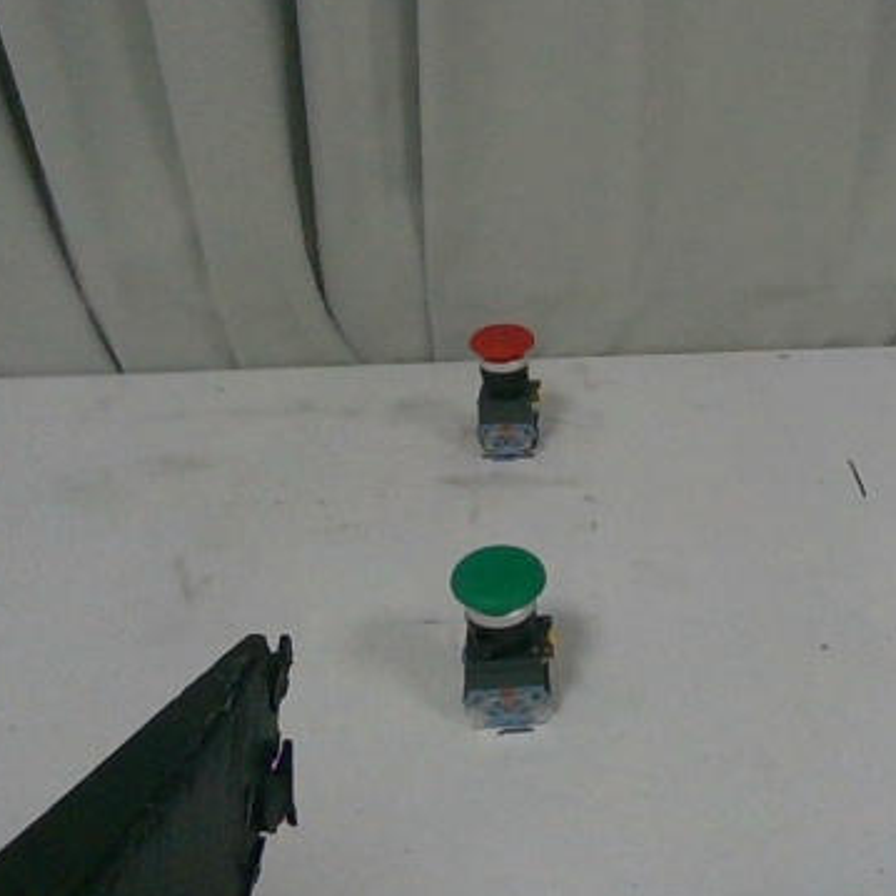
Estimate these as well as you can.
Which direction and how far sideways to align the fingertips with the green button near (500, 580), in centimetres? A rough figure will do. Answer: 3 cm left
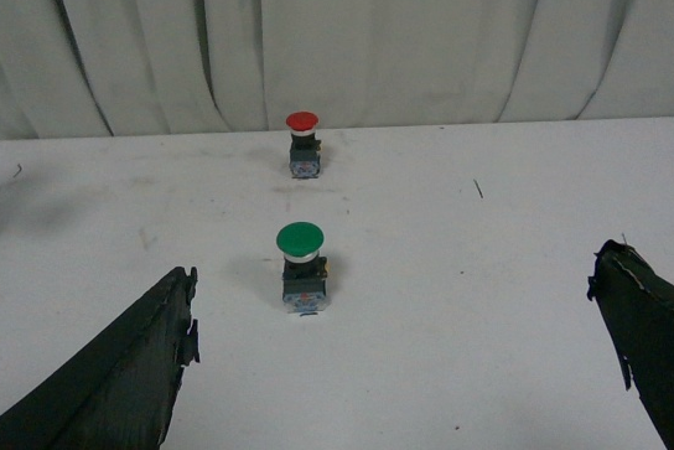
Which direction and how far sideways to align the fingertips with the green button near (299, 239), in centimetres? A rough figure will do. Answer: 4 cm left
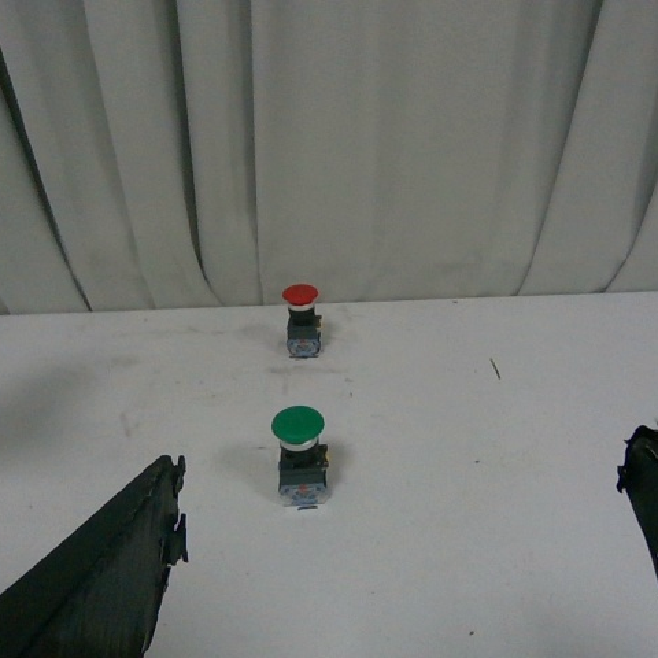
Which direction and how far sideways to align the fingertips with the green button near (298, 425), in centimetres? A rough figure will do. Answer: 4 cm left
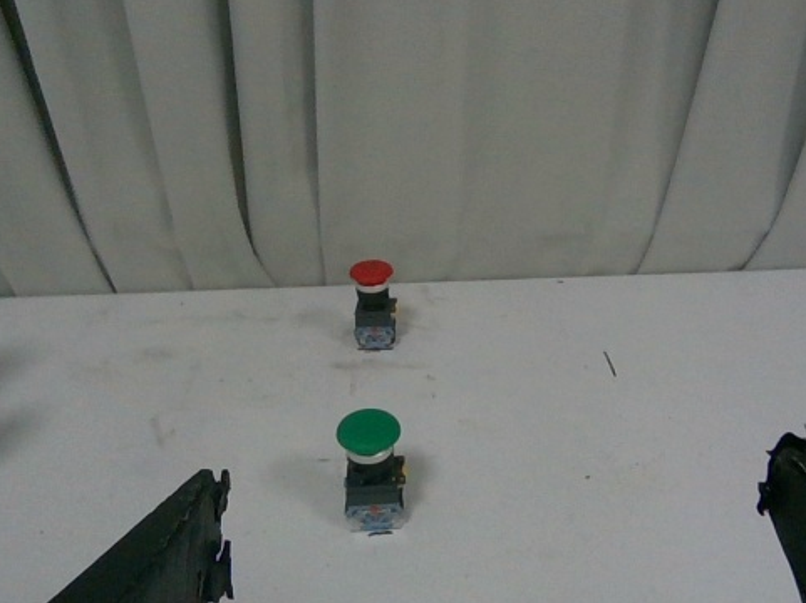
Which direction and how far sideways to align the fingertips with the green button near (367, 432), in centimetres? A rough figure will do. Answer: 4 cm left
